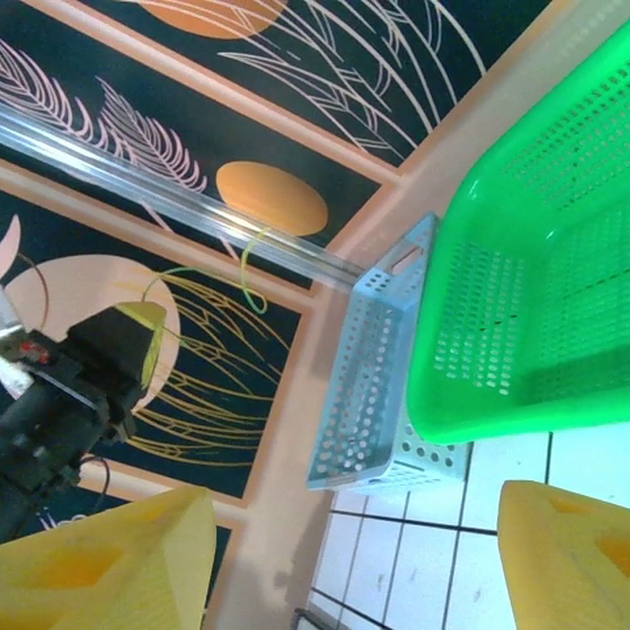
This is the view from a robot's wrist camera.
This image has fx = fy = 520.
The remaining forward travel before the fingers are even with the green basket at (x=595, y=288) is 0.309 meters.
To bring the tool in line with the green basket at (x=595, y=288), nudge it right.
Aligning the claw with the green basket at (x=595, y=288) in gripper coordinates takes 0.197 meters right and 0.086 meters down.
